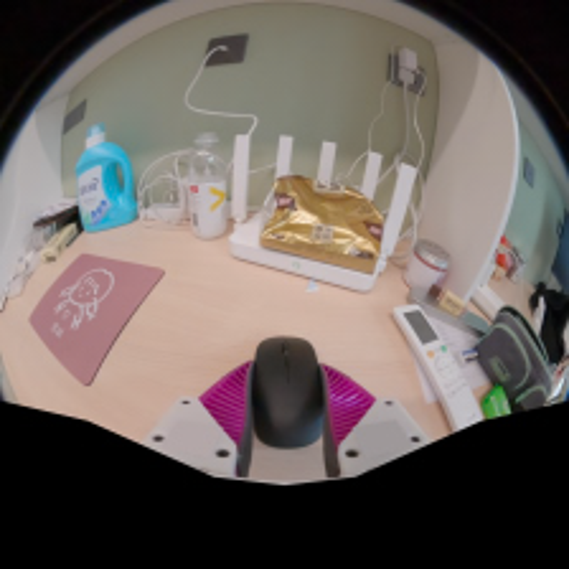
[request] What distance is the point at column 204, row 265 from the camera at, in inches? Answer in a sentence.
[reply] From the lens, the point at column 204, row 265 is about 12.5 inches away.
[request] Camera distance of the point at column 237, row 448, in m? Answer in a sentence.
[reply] The point at column 237, row 448 sits 0.066 meters from the camera.
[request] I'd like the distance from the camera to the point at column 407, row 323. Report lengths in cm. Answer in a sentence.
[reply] The point at column 407, row 323 has a depth from the camera of 23.6 centimeters.
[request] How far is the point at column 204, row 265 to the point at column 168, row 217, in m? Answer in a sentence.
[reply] The Euclidean distance from the point at column 204, row 265 to the point at column 168, row 217 measures 0.201 meters.
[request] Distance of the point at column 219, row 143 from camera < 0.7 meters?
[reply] yes
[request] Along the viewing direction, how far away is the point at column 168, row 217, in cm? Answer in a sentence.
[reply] In this image, the depth of the point at column 168, row 217 is roughly 41.7 centimeters.
